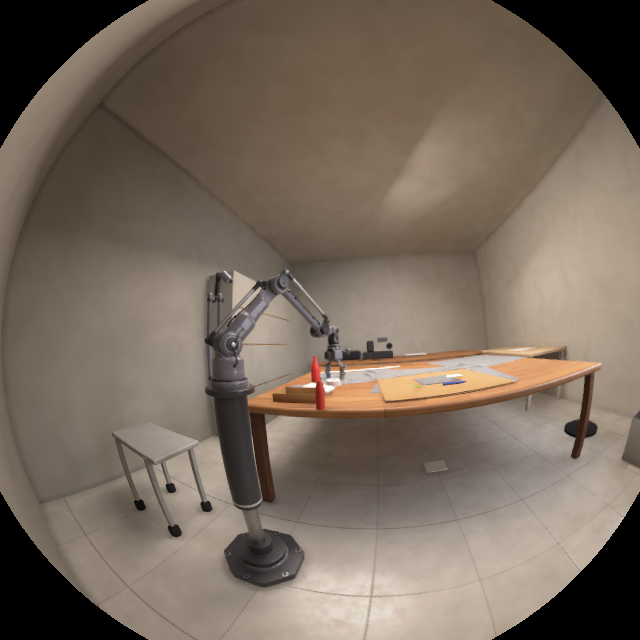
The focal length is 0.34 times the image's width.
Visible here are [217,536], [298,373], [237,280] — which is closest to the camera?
[217,536]

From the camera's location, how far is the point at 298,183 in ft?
7.534

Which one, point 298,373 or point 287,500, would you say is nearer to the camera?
point 287,500

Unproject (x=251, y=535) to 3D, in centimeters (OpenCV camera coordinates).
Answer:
(-28.1, 88.4, 55.2)

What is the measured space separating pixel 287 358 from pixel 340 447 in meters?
1.872

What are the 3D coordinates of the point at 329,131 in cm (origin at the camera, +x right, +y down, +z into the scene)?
(8.9, -176.5, 151.3)

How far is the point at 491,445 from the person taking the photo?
1292 mm

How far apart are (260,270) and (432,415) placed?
3.465 meters

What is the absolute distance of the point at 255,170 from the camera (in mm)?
1981

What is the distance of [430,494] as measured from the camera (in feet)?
3.136

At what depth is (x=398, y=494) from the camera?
3.409 ft

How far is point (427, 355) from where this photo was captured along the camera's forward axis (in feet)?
11.553

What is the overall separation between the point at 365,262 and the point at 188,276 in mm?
3797

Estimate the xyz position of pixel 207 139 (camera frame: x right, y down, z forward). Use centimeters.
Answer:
(-107.6, -172.7, 138.8)

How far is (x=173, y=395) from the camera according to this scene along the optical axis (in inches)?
64.69

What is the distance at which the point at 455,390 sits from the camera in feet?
3.223

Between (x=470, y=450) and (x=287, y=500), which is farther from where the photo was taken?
(x=470, y=450)

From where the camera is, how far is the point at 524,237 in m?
2.213

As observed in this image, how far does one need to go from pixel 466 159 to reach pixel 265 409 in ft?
10.032

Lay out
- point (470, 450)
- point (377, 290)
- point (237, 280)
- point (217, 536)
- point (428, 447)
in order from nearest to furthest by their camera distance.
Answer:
point (217, 536) → point (470, 450) → point (428, 447) → point (237, 280) → point (377, 290)

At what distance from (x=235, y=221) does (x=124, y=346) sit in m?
2.339

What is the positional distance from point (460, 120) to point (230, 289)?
292.9cm
